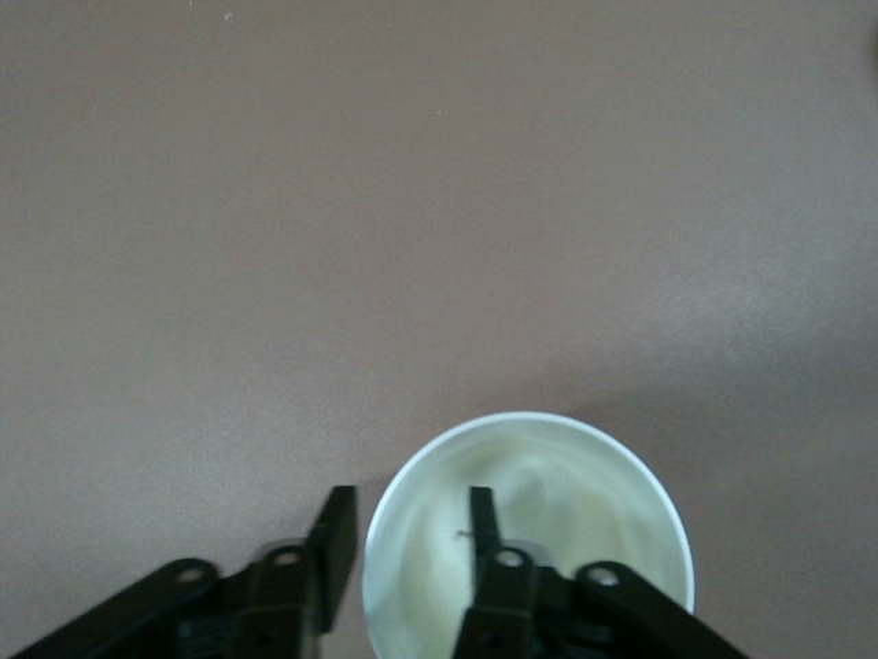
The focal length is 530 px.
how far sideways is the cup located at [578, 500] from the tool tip Right by 2.2 in.
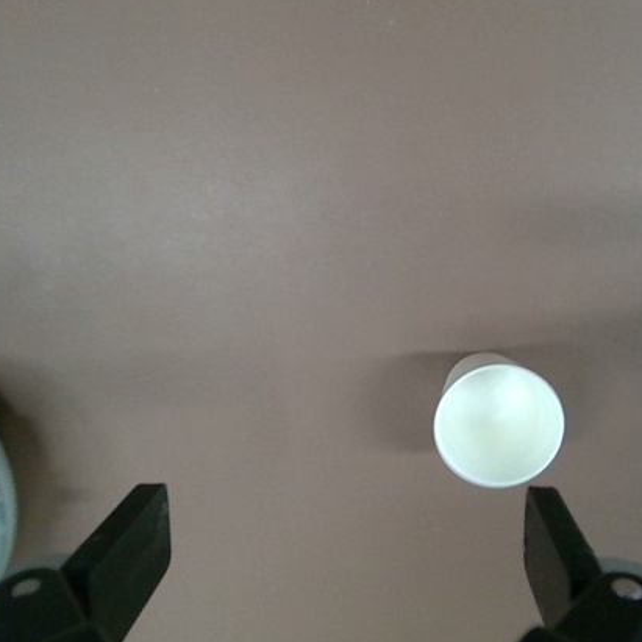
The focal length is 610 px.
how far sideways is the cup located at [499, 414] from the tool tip Right by 3.7 in.
